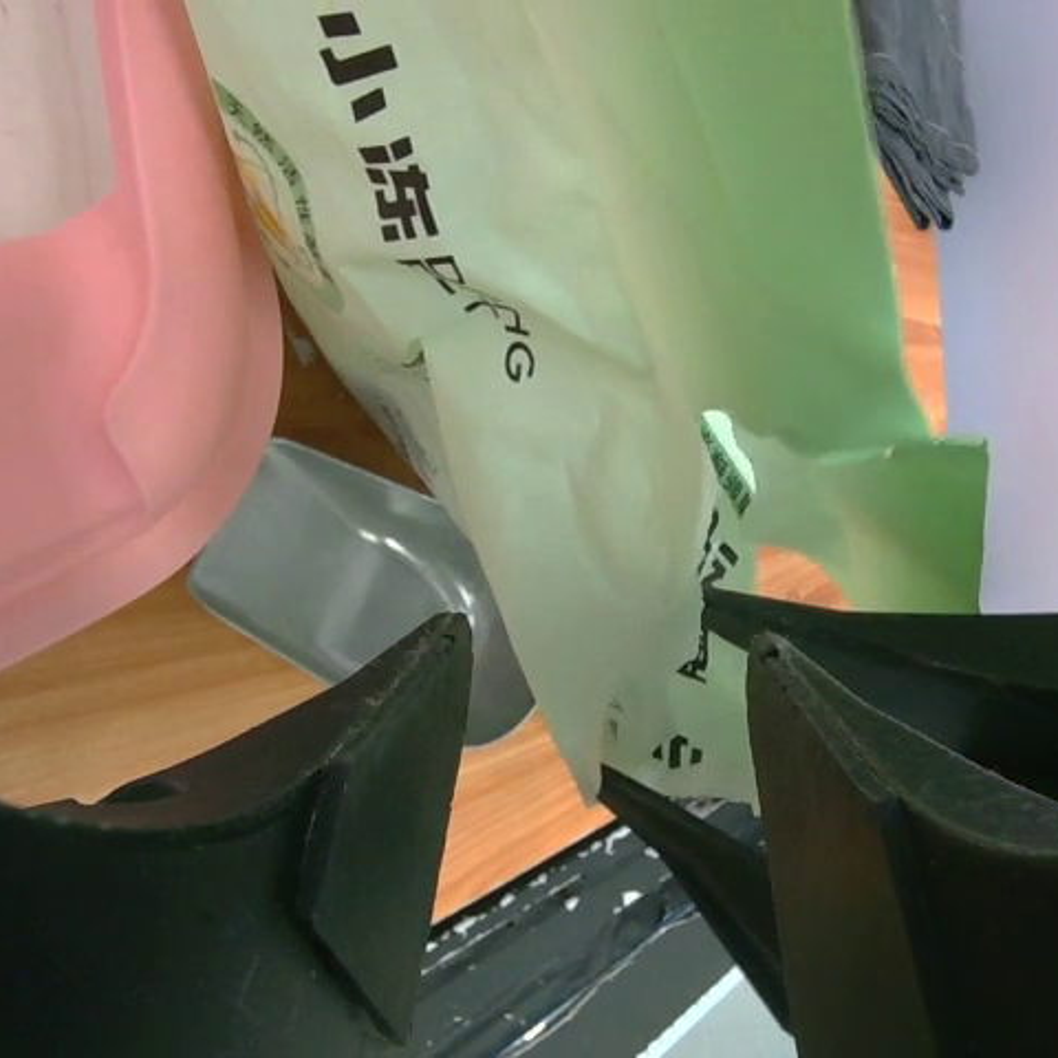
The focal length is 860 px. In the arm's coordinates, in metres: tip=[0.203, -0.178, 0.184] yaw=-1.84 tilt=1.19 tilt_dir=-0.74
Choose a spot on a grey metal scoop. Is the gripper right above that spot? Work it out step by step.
Grey metal scoop: pixel (333, 560)
Spot straight below the gripper: (178, 623)
Offset right in the image ≈ 0.048 m
Offset up in the image ≈ 0.023 m
Image right, in the arm's axes = (cos(yaw), sin(yaw)) = (cos(-1.84), sin(-1.84)) = (-0.266, -0.964)
Image up, in the arm's axes = (-sin(yaw), cos(yaw)) = (0.964, -0.266)
Move = offset right · image right + offset up · image up = 0.048 · (-0.266, -0.964) + 0.023 · (0.964, -0.266) = (0.009, -0.052) m
Goal = tip + move = (0.203, -0.178) + (0.009, -0.052) = (0.212, -0.230) m
Length of the move = √(0.009² + (-0.052)²) = 0.053 m
Lined up (within 0.02 m)? 0.053 ≥ 0.02, so no
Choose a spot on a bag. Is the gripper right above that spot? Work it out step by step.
Bag: pixel (574, 232)
Spot straight below the gripper: (178, 623)
Offset right in the image ≈ -0.007 m, after correcting for the viewing angle (in raw pixels, the point is right of the landing spot)
Offset up in the image ≈ 0.073 m
Image right, in the arm's axes = (cos(yaw), sin(yaw)) = (cos(-1.84), sin(-1.84)) = (-0.266, -0.964)
Image up, in the arm's axes = (-sin(yaw), cos(yaw)) = (0.964, -0.266)
Move = offset right · image right + offset up · image up = -0.007 · (-0.266, -0.964) + 0.073 · (0.964, -0.266) = (0.072, -0.013) m
Goal = tip + move = (0.203, -0.178) + (0.072, -0.013) = (0.275, -0.191) m
Length of the move = √(0.072² + (-0.013)²) = 0.073 m
Lined up (within 0.02 m)? 0.073 ≥ 0.02, so no
